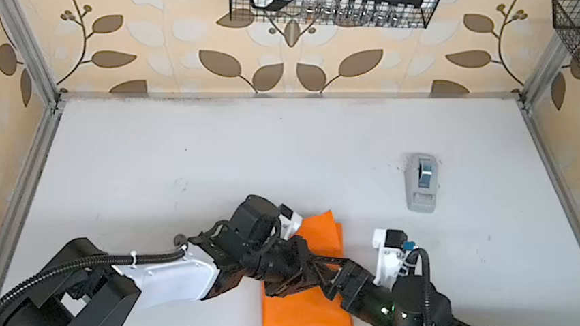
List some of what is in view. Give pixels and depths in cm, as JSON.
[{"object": "white tape dispenser", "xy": [421, 169], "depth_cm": 102.6}]
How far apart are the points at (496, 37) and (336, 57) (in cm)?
35.8
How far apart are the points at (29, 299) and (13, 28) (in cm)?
79.7
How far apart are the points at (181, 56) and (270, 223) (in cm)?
59.1
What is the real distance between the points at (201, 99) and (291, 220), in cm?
48.0
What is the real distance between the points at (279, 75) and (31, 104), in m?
0.59
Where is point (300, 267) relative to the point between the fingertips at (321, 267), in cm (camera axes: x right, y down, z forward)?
-4.0, -1.5, -6.4
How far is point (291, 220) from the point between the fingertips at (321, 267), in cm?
9.2
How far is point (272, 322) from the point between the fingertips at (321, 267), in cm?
12.0
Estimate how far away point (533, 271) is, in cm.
94.2
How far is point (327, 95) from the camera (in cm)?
125.5
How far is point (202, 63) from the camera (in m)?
1.20
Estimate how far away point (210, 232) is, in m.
0.74
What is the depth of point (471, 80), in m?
1.22
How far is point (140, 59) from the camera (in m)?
1.18
